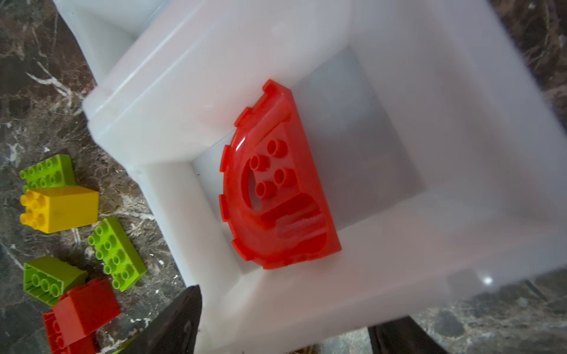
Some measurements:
[request] Which word, left or right, makes 'the green brick located at 117,252 is not to the ___ of the gripper' true from the camera's view?
a. right
b. left
[reply] a
[request] With the camera turning rightward, would whatever is at the centre of the current view leave the shot later or earlier than the yellow lego located at 60,208?
a. earlier
b. later
[reply] b
[request] Tapping the yellow lego located at 60,208 on its right edge sends it which way, toward the centre or away from the centre of the image?
a. toward the centre
b. away from the centre
[reply] b
